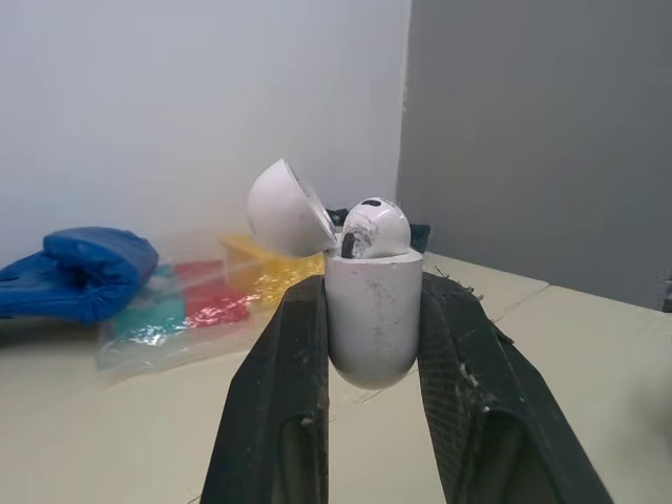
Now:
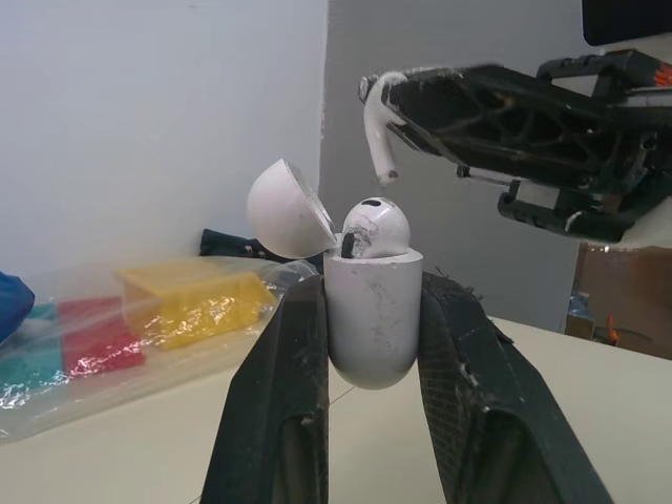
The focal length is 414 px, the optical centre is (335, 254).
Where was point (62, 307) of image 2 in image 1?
[178, 267]
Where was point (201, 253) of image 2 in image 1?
hidden
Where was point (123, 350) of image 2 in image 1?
[237, 302]
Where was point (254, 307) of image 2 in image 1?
hidden
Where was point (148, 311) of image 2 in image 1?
[251, 271]
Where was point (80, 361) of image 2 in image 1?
[203, 310]
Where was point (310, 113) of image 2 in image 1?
[390, 86]
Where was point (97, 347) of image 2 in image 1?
[216, 298]
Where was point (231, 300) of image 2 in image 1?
hidden
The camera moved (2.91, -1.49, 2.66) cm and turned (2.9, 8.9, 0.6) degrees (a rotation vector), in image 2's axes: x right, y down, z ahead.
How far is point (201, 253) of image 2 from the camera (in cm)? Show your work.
Match in image 1: hidden, so can't triangulate
Depth ≈ 70.8 cm
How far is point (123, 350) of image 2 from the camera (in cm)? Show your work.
Match in image 1: (237, 302)
Lens distortion: small
With the camera's turn undone = (237, 302) rotated by (-2.9, -8.9, -0.6) degrees = (166, 328)
Parallax in x = 166 - 123 = 43 px
Pixels from centre = 166 - 335 = -169 px
Depth = (focal length × move right - pixels from centre × move ahead) / parallax = (414 × 2.91 - (-169) × 2.66) / 43 = (1204.74 - (-449.54)) / 43 = 1654.28 / 43 = 38.5 cm
